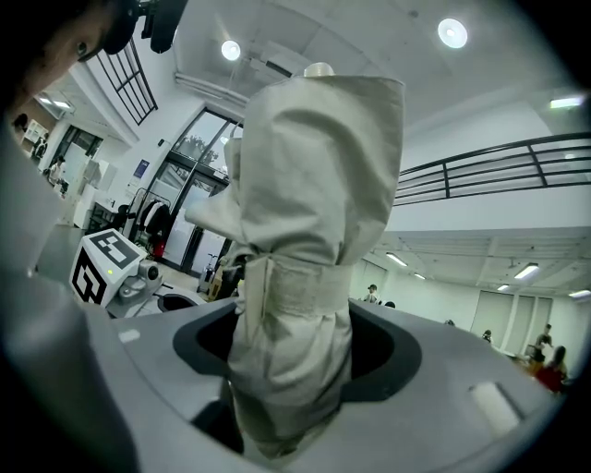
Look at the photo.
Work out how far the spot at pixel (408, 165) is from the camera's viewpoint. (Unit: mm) The spot at pixel (408, 165) sits about 2102 mm away.
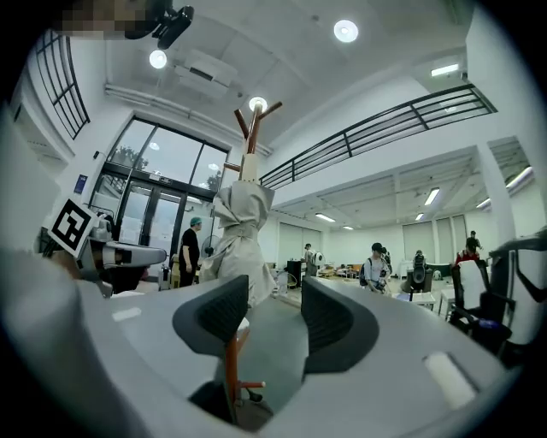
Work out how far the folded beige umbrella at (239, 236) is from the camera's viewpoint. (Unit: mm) The folded beige umbrella at (239, 236) sits about 217 mm away.
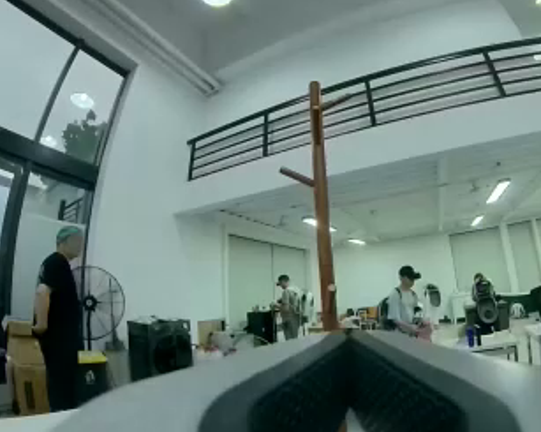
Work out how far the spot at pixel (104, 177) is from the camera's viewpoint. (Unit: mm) The spot at pixel (104, 177) sits about 3179 mm away.
